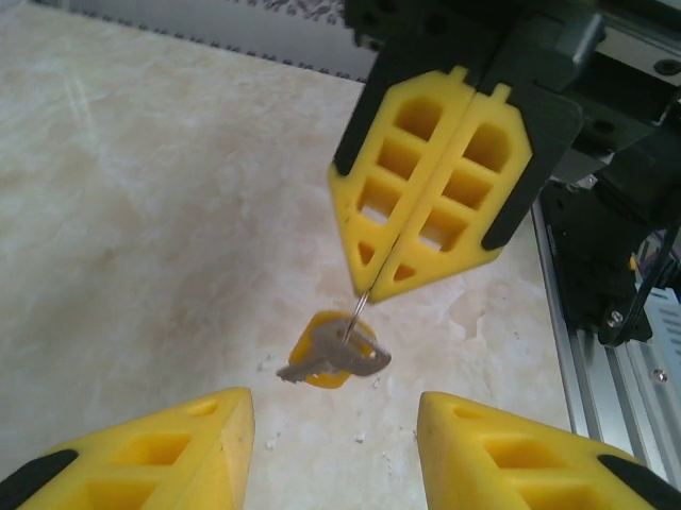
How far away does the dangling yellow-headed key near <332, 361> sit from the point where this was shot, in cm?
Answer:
About 12.9 cm.
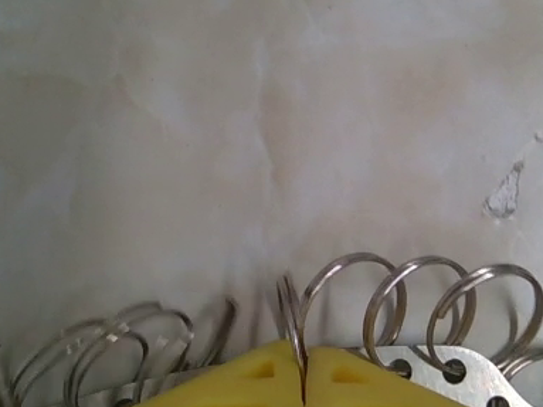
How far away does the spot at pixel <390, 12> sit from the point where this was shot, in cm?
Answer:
About 11.3 cm.
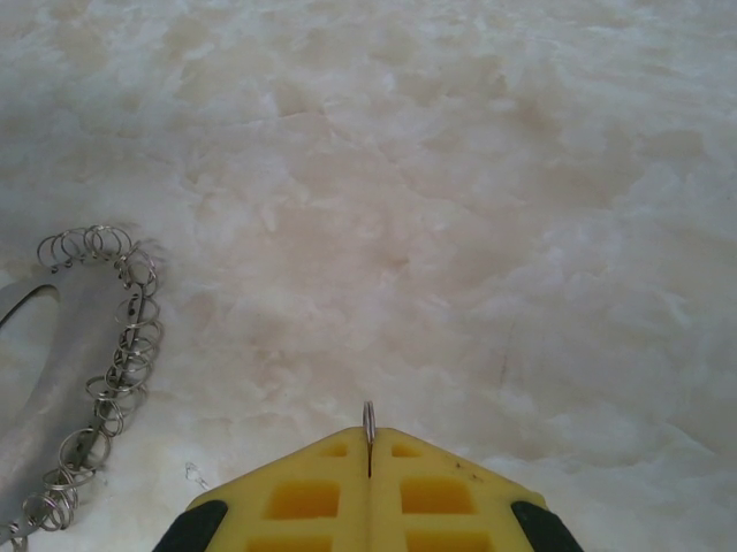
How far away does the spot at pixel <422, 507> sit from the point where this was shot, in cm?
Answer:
About 7.4 cm.
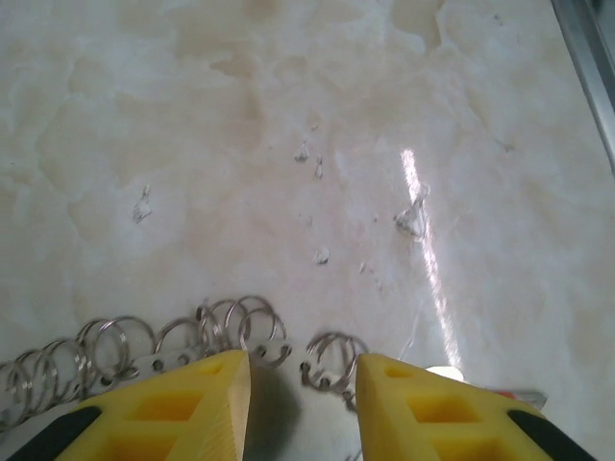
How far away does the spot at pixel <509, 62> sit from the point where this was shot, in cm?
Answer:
About 18.7 cm.
